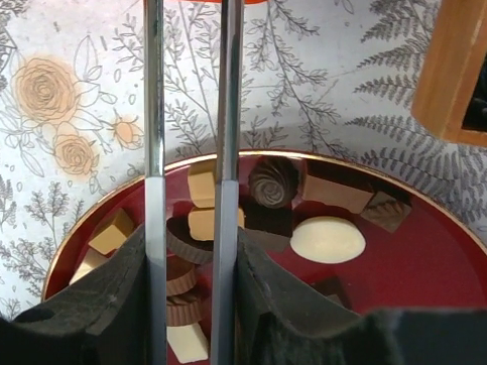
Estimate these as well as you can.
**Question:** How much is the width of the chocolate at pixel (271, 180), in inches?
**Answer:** approx. 1.1 in

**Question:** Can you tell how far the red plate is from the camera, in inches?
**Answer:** approx. 10.1 in

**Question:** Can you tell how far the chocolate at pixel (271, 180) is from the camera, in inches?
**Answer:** approx. 9.2 in

